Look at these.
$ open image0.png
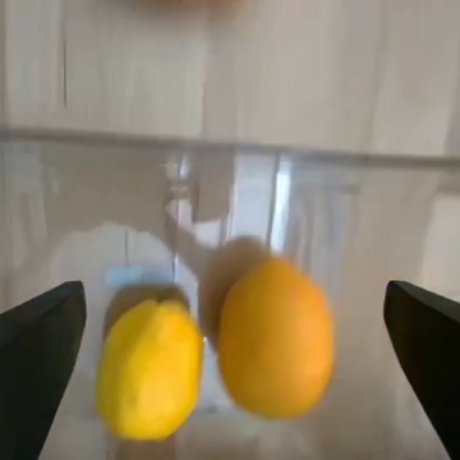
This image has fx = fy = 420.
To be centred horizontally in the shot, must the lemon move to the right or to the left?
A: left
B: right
B
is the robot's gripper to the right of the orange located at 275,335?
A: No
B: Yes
A
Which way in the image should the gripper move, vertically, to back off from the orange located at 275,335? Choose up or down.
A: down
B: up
B
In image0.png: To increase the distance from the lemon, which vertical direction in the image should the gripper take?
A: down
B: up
B
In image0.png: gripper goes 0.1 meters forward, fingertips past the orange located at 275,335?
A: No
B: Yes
B
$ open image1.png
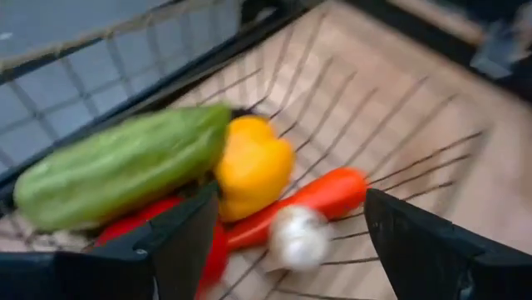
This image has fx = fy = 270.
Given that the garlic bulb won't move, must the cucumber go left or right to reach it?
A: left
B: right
B
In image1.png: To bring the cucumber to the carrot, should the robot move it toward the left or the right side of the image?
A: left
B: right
B
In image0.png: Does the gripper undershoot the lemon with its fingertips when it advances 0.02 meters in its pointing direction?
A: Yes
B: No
A
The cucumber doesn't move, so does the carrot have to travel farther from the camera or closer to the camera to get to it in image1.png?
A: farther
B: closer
B
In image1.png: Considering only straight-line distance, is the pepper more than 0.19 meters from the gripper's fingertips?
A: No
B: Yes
A
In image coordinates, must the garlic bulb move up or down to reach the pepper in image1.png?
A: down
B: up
B
